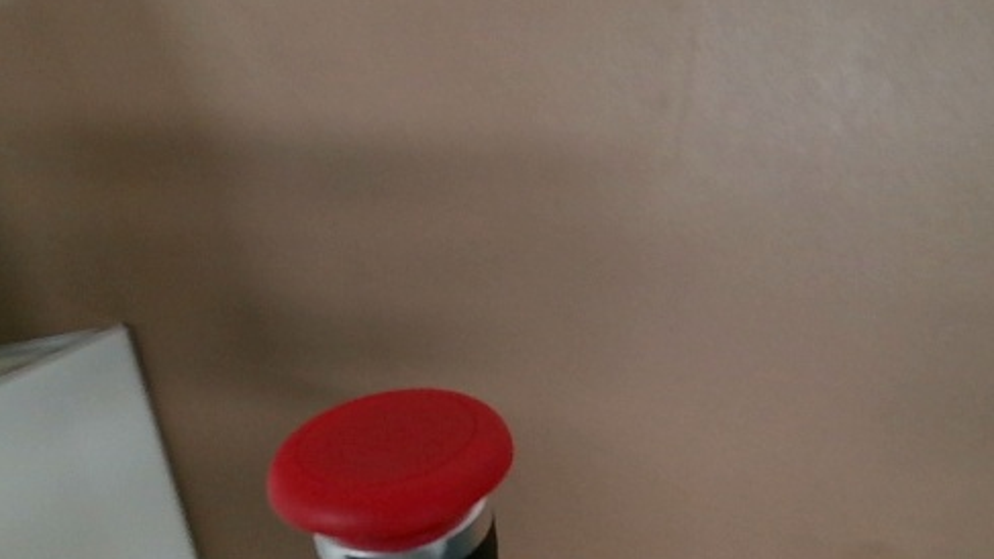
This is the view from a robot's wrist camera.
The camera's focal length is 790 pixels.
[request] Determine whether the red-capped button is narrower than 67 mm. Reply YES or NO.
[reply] YES
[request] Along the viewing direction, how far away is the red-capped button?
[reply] 117 mm
